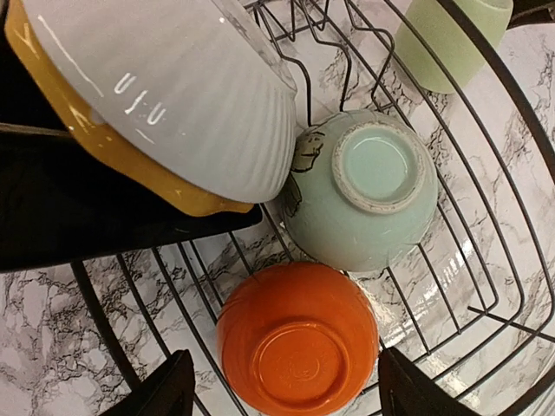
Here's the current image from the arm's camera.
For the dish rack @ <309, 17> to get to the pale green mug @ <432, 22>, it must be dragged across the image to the right.
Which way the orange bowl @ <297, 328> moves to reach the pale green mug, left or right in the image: right.
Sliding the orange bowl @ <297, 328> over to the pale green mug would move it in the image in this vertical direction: up.
